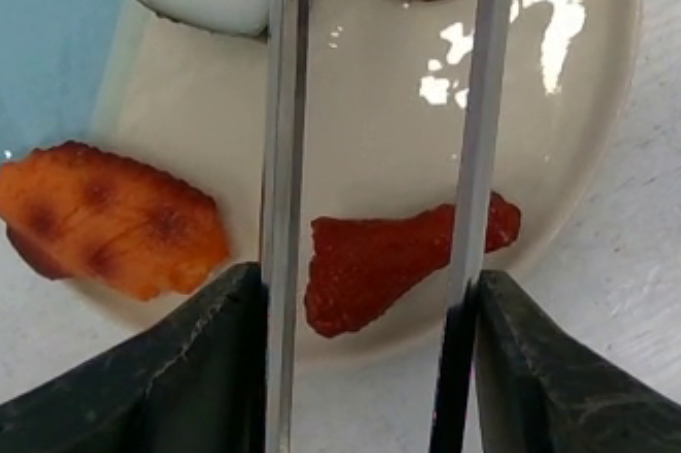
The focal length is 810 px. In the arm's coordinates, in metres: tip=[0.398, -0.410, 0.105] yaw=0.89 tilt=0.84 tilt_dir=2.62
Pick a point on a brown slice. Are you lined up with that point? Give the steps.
Brown slice: at (87, 213)
Spot straight below the gripper: (425, 243)
Gap right in the picture: about -0.096 m
Gap up in the picture: about 0.007 m
Picture right, in the arm's axes = (cos(yaw), sin(yaw)) = (cos(0.89), sin(0.89)) = (0.629, 0.777)
Picture up, in the arm's axes = (-sin(yaw), cos(yaw)) = (-0.777, 0.629)
Move = gap right * picture right + gap up * picture up = -0.096 * (0.629, 0.777) + 0.007 * (-0.777, 0.629) = (-0.066, -0.070) m
Goal = tip + move = (0.398, -0.410) + (-0.066, -0.070) = (0.332, -0.480) m
Distance to move = sqrt((-0.066)^2 + (-0.070)^2) = 0.096 m
Lined up (within 0.02 m)? 0.096 >= 0.02, so no
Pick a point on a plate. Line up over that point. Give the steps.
Plate: at (54, 58)
Spot straight below the gripper: (425, 243)
Gap right in the picture: about -0.118 m
Gap up in the picture: about 0.054 m
Picture right, in the arm's axes = (cos(yaw), sin(yaw)) = (cos(0.89), sin(0.89)) = (0.629, 0.777)
Picture up, in the arm's axes = (-sin(yaw), cos(yaw)) = (-0.777, 0.629)
Move = gap right * picture right + gap up * picture up = -0.118 * (0.629, 0.777) + 0.054 * (-0.777, 0.629) = (-0.116, -0.058) m
Goal = tip + move = (0.398, -0.410) + (-0.116, -0.058) = (0.282, -0.468) m
Distance to move = sqrt((-0.116)^2 + (-0.058)^2) = 0.130 m
Lined up to begin with (within 0.02 m)? 0.130 >= 0.02, so no
